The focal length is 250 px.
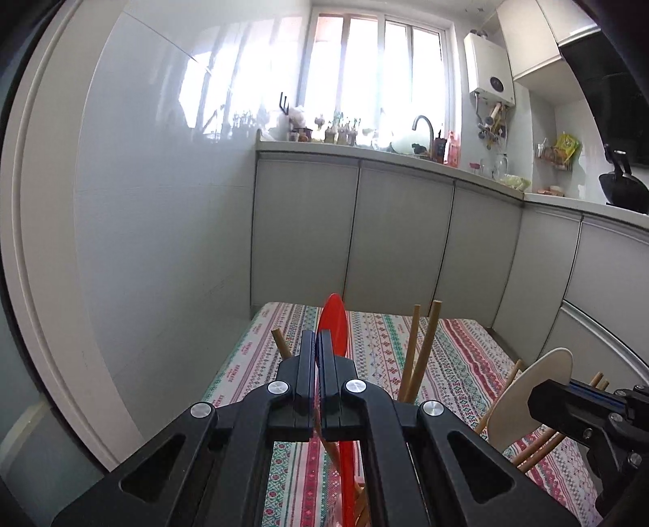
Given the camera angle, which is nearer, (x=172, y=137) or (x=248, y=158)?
(x=172, y=137)

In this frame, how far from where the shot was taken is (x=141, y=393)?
14.40 inches

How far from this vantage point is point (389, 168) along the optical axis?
874 millimetres

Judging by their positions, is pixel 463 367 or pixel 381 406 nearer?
pixel 381 406

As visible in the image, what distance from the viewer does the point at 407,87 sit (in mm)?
1298

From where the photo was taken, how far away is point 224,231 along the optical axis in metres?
0.735

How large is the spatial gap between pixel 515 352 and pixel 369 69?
193.7 cm

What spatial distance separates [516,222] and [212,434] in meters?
1.302

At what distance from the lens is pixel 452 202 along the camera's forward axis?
2.917 ft

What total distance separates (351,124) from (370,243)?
919 millimetres

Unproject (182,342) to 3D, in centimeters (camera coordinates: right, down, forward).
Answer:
(-33.7, 17.0, 54.2)

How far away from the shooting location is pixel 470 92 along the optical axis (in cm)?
109.8

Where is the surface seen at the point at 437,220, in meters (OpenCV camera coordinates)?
(0.489, -0.218, 0.919)

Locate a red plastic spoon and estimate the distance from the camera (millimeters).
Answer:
(334,324), 132 millimeters

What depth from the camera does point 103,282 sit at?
28.1cm

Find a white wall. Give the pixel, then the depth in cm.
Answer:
(162,203), 41.2 cm

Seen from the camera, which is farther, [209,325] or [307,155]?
[307,155]

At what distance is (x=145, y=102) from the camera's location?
272mm

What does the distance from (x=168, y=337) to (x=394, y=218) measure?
2.832ft
